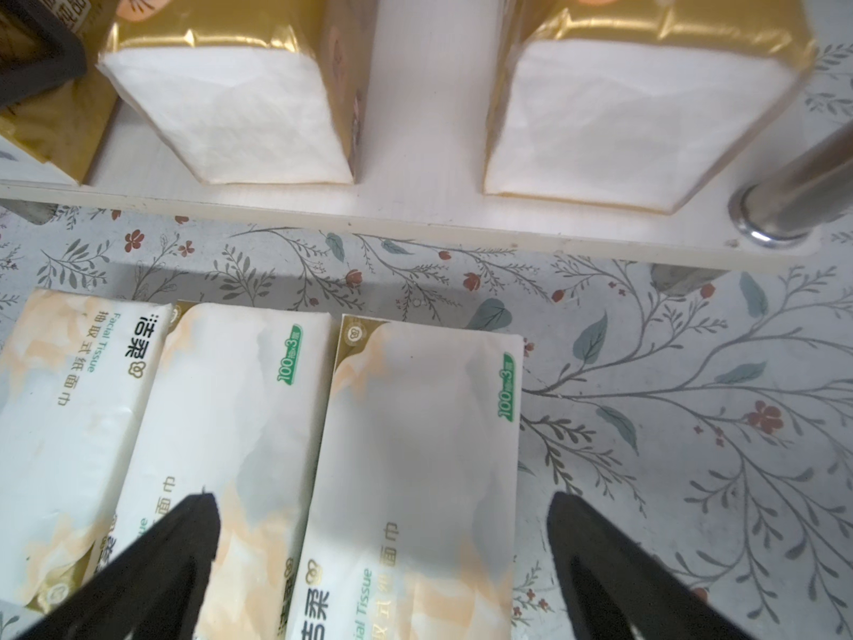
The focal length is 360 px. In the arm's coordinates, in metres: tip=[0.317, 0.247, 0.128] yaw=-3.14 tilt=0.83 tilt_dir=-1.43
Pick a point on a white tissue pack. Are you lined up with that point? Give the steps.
White tissue pack: at (405, 567)
Going straight down, the gripper lands at: (403, 497)
Offset right in the image ≈ 0.000 m
Offset up in the image ≈ -0.023 m
Image right, in the arm's axes = (cos(yaw), sin(yaw)) = (cos(-3.14), sin(-3.14)) = (-1.000, -0.002)
Image up, in the arm's axes = (-sin(yaw), cos(yaw)) = (0.002, -1.000)
Move = offset right × image right + offset up × image up = 0.000 × (-1.000, -0.002) + (-0.023) × (0.002, -1.000) = (0.000, 0.023) m
New position = tip + move = (0.317, 0.247) + (0.000, 0.023) = (0.317, 0.270) m
Length of the move = √(0.000² + 0.023²) = 0.023 m
Lined up (within 0.02 m)? 0.023 ≥ 0.02, so no
